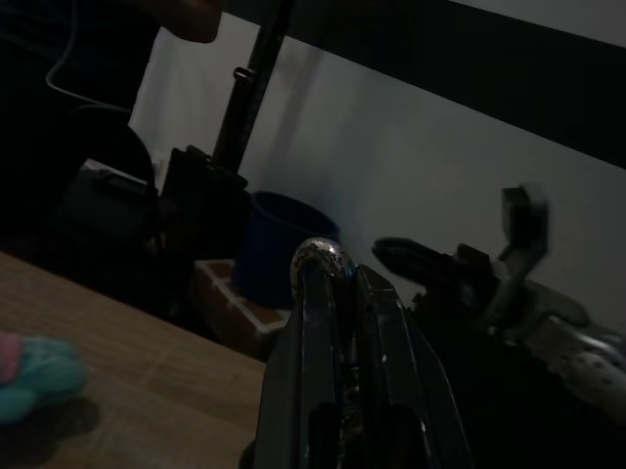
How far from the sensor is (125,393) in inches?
11.34

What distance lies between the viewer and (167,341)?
35.2 cm

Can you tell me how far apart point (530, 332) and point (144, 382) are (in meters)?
0.348

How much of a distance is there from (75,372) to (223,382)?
120 millimetres

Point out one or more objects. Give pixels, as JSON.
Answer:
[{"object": "metal key ring", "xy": [319, 258]}]

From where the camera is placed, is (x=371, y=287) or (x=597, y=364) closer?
(x=371, y=287)

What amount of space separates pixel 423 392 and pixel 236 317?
109.0 cm

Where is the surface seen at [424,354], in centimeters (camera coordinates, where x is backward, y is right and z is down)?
(-7.4, 2.1, 2.3)

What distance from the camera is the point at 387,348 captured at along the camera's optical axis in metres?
0.072

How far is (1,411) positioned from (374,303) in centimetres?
23.9

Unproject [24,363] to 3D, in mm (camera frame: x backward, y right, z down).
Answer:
(-231, -173, 77)

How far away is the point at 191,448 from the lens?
270mm

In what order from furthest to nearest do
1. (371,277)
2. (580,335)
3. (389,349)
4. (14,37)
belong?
(14,37), (580,335), (371,277), (389,349)

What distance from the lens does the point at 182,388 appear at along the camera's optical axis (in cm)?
31.2

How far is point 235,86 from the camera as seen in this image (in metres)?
1.161

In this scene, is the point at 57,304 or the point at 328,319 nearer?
the point at 328,319

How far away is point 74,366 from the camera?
0.821 ft

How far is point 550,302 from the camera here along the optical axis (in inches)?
14.43
